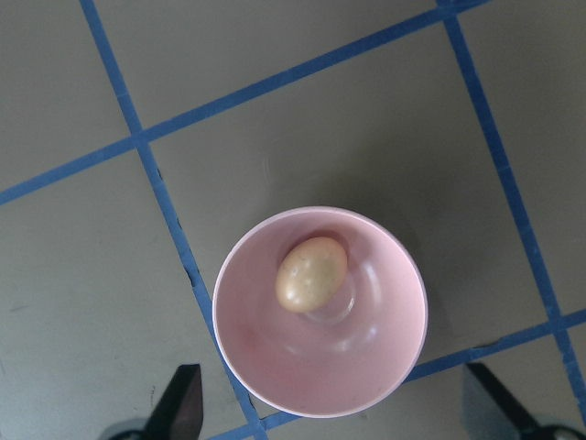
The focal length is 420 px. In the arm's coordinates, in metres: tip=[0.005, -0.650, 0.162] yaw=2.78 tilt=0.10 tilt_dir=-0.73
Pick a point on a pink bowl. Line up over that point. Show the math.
Pink bowl: pixel (357, 376)
Where the gripper would land: (331, 292)
Error right in the image ~ 0.018 m
Error up in the image ~ -0.056 m
Image right, in the arm's axes = (cos(yaw), sin(yaw)) = (cos(2.78), sin(2.78)) = (-0.935, 0.354)
Image up, in the arm's axes = (-sin(yaw), cos(yaw)) = (-0.354, -0.935)
Move = error right * image right + error up * image up = 0.018 * (-0.935, 0.354) + (-0.056) * (-0.354, -0.935) = (0.003, 0.059) m
Target = tip + move = (0.005, -0.650) + (0.003, 0.059) = (0.008, -0.591) m
Distance to move = sqrt(0.003**2 + 0.059**2) = 0.059 m
Lined up already (within 0.02 m)? 0.059 >= 0.02, so no
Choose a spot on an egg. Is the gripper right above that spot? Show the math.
Egg: pixel (311, 273)
Where the gripper would land: (331, 292)
Error right in the image ~ -0.013 m
Error up in the image ~ 0.013 m
Image right, in the arm's axes = (cos(yaw), sin(yaw)) = (cos(2.78), sin(2.78)) = (-0.935, 0.354)
Image up, in the arm's axes = (-sin(yaw), cos(yaw)) = (-0.354, -0.935)
Move = error right * image right + error up * image up = -0.013 * (-0.935, 0.354) + 0.013 * (-0.354, -0.935) = (0.008, -0.017) m
Target = tip + move = (0.005, -0.650) + (0.008, -0.017) = (0.013, -0.667) m
Distance to move = sqrt(0.008**2 + (-0.017)**2) = 0.019 m
Lined up (within 0.02 m)? 0.019 < 0.02, so yes
